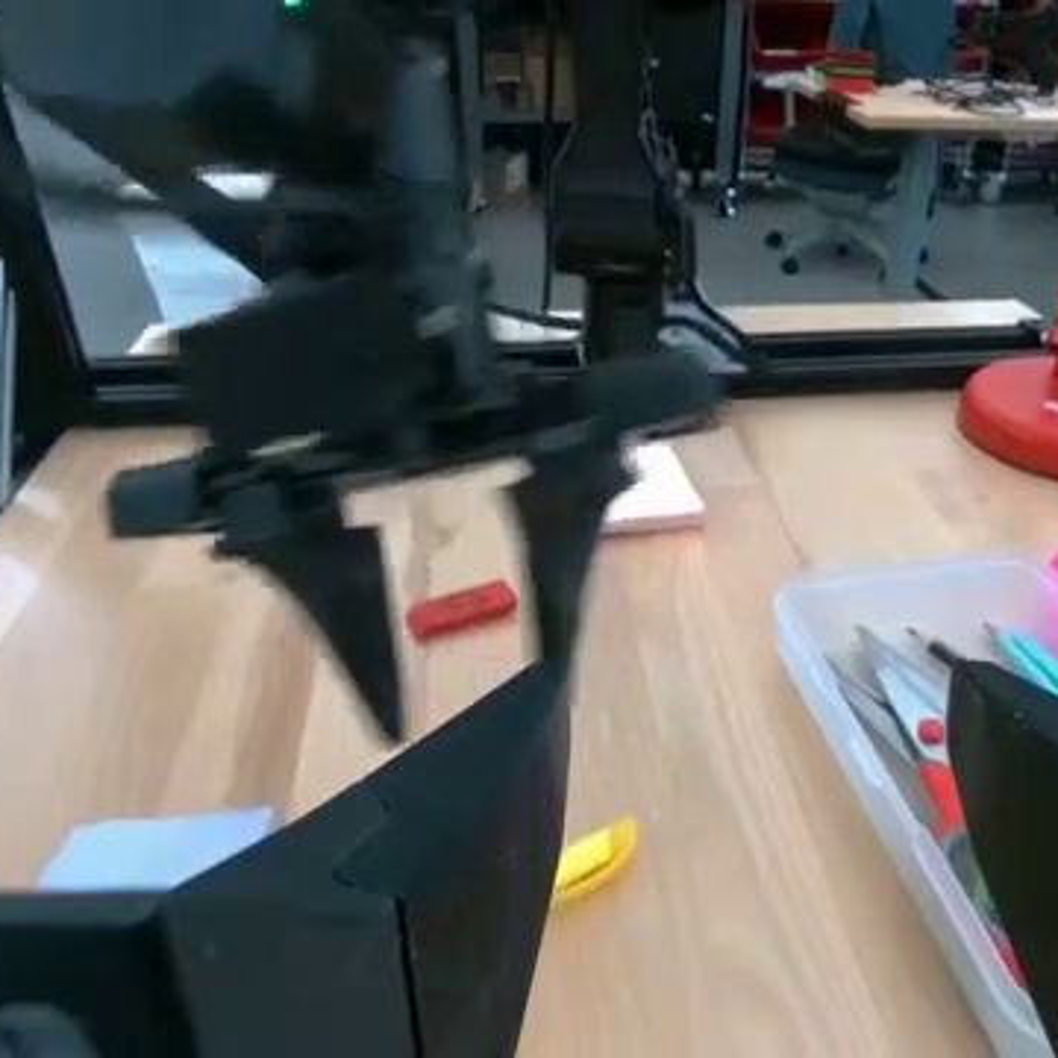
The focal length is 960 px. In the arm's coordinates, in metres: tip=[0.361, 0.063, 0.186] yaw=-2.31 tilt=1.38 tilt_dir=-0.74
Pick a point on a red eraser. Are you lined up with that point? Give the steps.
Red eraser: pixel (480, 603)
Spot straight below the gripper: below the image
Gap right in the image ≈ -0.097 m
Gap up in the image ≈ 0.276 m
Image right, in the arm's axes = (cos(yaw), sin(yaw)) = (cos(-2.31), sin(-2.31)) = (-0.674, -0.739)
Image up, in the arm's axes = (-sin(yaw), cos(yaw)) = (0.739, -0.674)
Move = gap right * image right + gap up * image up = -0.097 * (-0.674, -0.739) + 0.276 * (0.739, -0.674) = (0.269, -0.114) m
Target = tip + move = (0.361, 0.063) + (0.269, -0.114) = (0.630, -0.051) m
Length of the move = sqrt(0.269^2 + (-0.114)^2) = 0.292 m
Lined up (within 0.02 m)? 0.292 >= 0.02, so no
